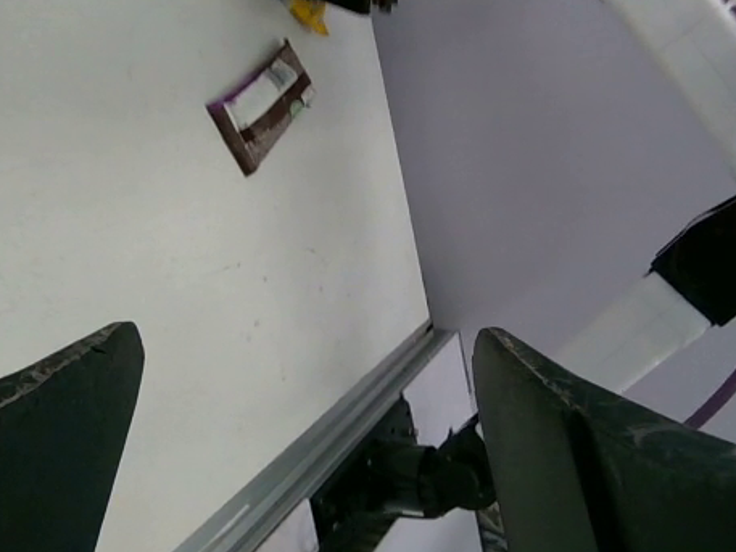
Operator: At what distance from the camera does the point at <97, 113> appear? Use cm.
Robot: 36.8 centimetres.
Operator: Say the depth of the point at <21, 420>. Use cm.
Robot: 9.1 centimetres.
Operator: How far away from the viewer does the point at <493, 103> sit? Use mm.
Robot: 755 millimetres.
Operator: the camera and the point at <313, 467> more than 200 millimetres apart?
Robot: Yes.
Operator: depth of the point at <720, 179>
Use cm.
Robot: 68.6 centimetres.
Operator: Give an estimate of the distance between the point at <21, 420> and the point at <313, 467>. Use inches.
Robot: 18.7 inches.
